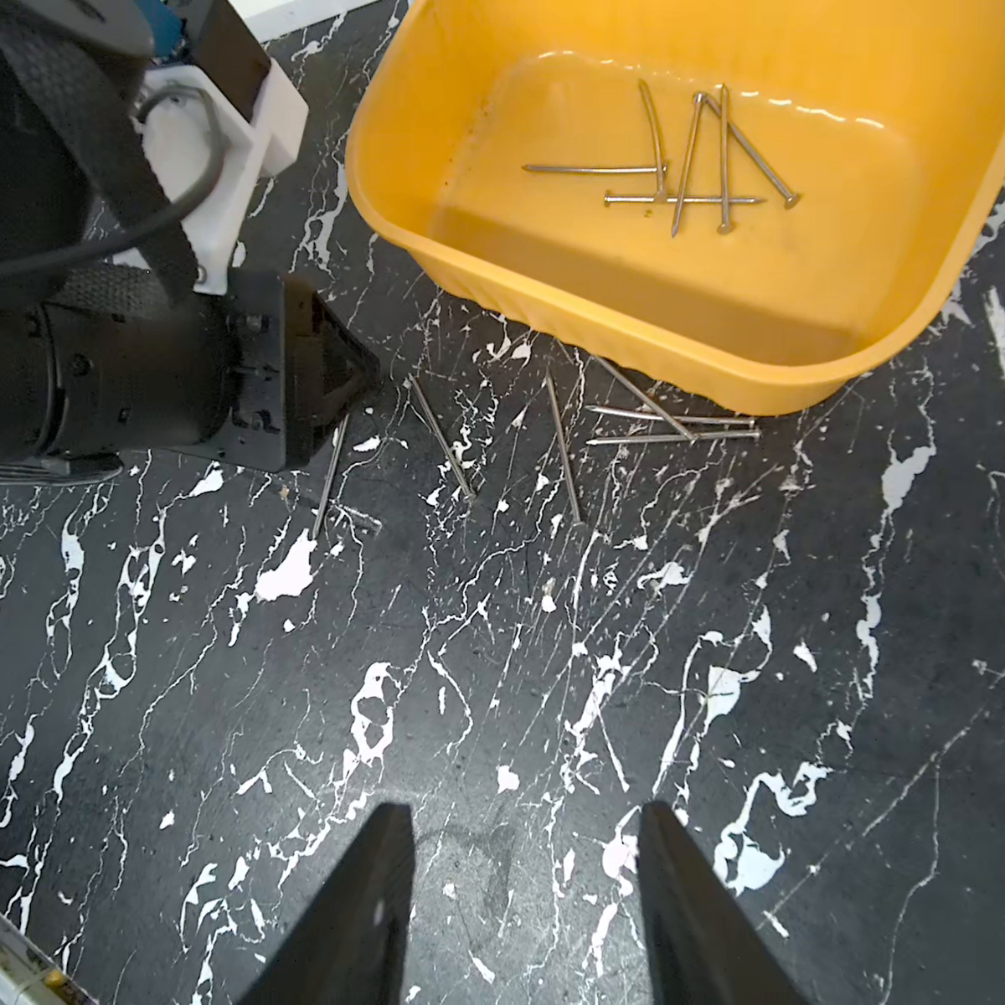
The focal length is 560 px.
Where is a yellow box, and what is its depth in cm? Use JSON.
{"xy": [884, 95], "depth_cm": 24.2}
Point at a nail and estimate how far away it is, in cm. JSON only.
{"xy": [700, 92], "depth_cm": 27.8}
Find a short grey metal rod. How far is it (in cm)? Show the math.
Location: (426, 409)
Edge pixels: (409, 378), (473, 502)
Apparent size = sqrt((473 - 409)^2 + (502 - 378)^2) = 140 px
Actual size ≈ 7.4 cm
Depth = focal length * actual size / apparent size = 560 * 7.4 / 140 = 29.6 cm
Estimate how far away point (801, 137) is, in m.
0.261
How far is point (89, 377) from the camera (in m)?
0.167
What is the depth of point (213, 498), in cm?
31.6
